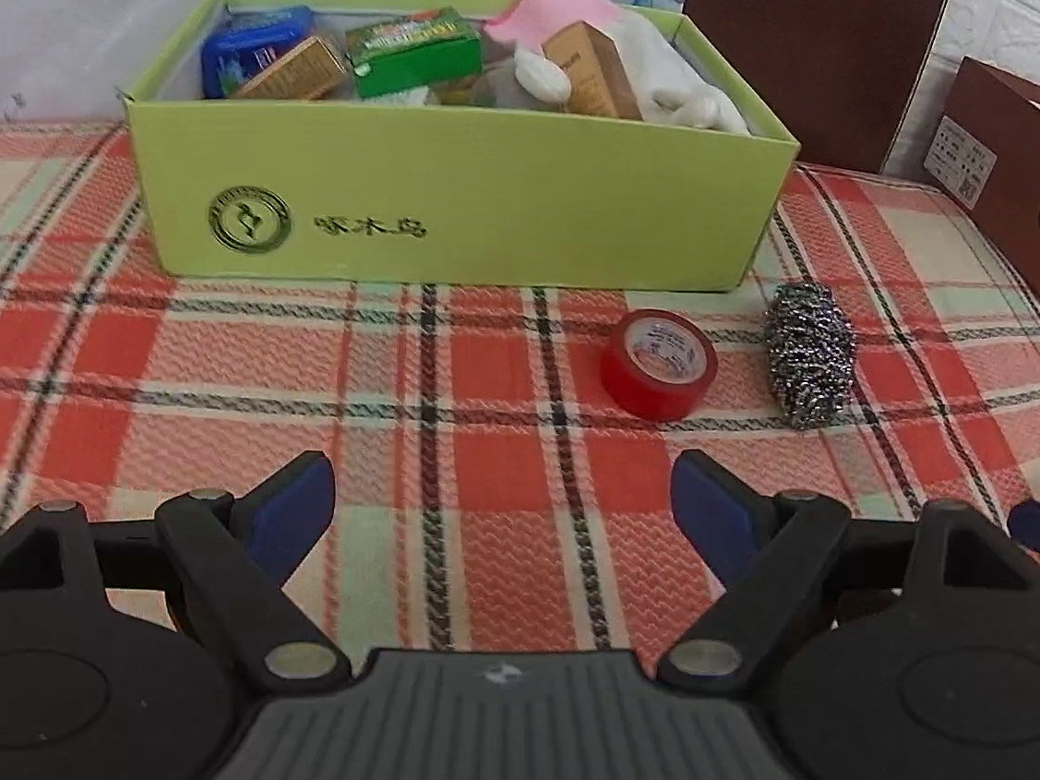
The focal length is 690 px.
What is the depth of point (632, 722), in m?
0.052
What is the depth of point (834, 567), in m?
0.083
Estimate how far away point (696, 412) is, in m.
0.274
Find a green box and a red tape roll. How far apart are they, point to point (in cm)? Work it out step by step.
Green box: at (354, 191), depth ≈ 26.5 cm
Red tape roll: at (657, 366), depth ≈ 26.6 cm
Offset in the image plane ≈ 13.8 cm
Depth offset = 26.6 − 26.5 = 0.1 cm
Distance = √(offset in the image plane² + depth offset²) = √(13.8² + 0.1²) = 13.8 cm
